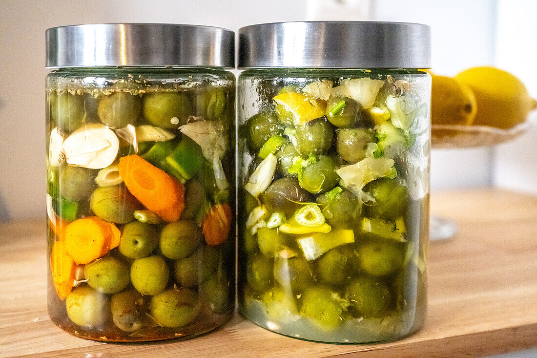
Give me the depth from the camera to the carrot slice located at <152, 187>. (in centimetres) 43.9 centimeters, roughly.
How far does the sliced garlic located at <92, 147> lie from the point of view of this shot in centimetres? Its depth is about 43.9 centimeters.
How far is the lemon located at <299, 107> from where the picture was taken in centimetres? Around 44.4 centimeters.
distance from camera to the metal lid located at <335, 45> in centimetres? That's 43.7 centimeters.
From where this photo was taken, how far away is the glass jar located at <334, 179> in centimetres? About 44.3 centimeters.
